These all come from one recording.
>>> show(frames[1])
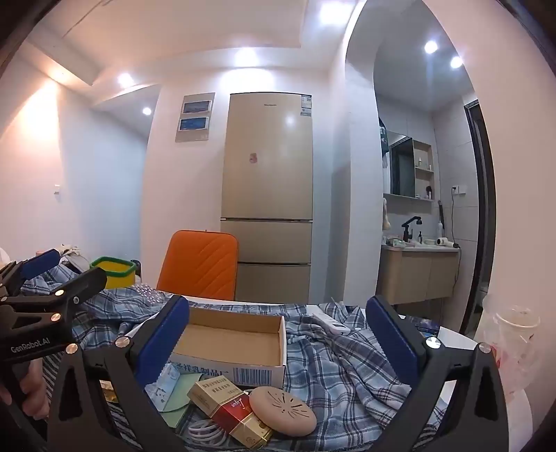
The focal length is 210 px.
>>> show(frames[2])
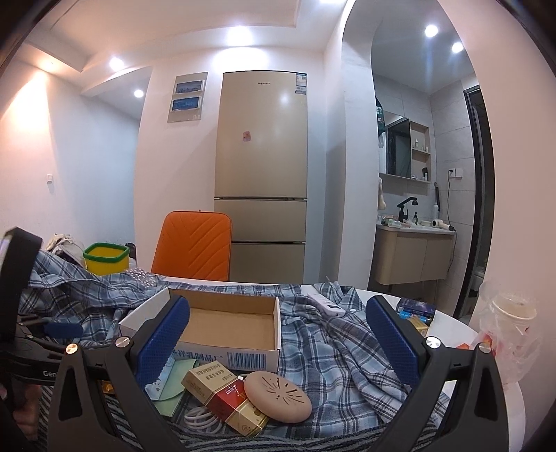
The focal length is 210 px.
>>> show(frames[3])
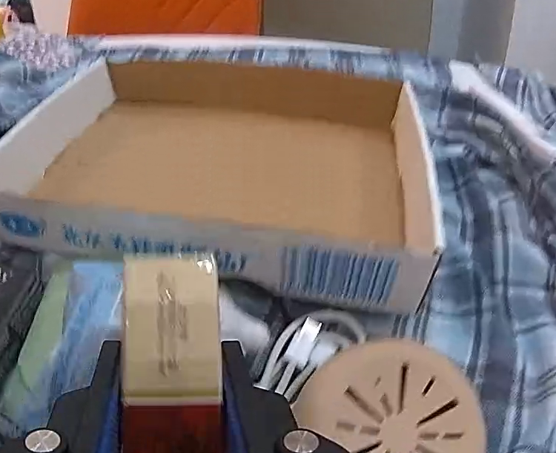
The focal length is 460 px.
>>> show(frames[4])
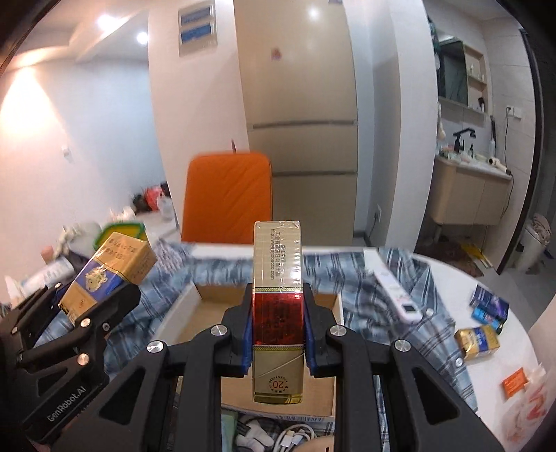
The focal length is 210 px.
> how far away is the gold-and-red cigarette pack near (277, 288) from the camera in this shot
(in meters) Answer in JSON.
{"answer_m": 0.10}
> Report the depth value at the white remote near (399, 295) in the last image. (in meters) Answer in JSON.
{"answer_m": 0.29}
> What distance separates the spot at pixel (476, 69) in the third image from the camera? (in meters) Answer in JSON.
{"answer_m": 0.44}
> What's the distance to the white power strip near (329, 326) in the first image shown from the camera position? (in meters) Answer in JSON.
{"answer_m": 0.38}
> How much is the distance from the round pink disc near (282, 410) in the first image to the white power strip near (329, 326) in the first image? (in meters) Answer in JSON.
{"answer_m": 0.24}
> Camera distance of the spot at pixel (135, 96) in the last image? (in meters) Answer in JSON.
{"answer_m": 2.10}
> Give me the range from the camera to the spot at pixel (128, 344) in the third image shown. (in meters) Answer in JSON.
{"answer_m": 0.10}
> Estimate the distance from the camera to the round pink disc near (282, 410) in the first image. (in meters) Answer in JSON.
{"answer_m": 0.16}
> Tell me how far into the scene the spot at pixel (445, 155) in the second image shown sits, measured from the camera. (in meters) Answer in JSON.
{"answer_m": 1.51}
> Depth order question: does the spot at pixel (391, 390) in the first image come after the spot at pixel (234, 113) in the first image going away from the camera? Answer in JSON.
{"answer": false}
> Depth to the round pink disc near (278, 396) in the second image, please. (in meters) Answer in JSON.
{"answer_m": 0.17}
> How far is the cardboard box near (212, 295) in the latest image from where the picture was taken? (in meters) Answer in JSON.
{"answer_m": 0.34}
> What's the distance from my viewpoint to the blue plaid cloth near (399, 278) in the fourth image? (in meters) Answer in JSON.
{"answer_m": 0.35}
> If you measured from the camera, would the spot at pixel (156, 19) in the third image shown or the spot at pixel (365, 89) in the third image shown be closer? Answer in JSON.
{"answer": "spot at pixel (365, 89) in the third image shown"}
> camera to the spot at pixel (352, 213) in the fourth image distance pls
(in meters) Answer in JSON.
{"answer_m": 1.08}
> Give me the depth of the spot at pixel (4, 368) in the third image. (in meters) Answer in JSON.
{"answer_m": 0.17}
